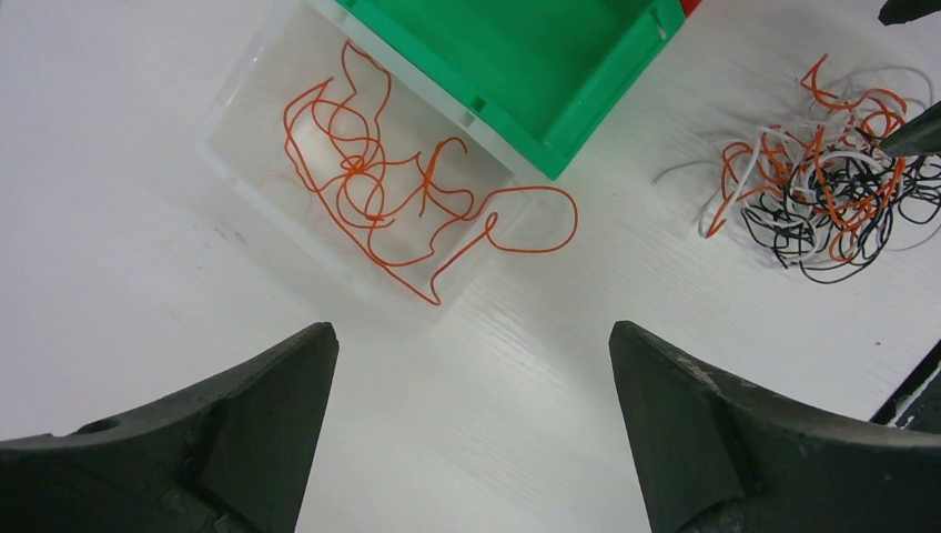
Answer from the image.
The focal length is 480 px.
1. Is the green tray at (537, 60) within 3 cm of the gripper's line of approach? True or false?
false
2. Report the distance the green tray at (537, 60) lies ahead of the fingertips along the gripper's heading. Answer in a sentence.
The green tray at (537, 60) lies ahead of the gripper tips, along the gripper axis, by 0.227 m.
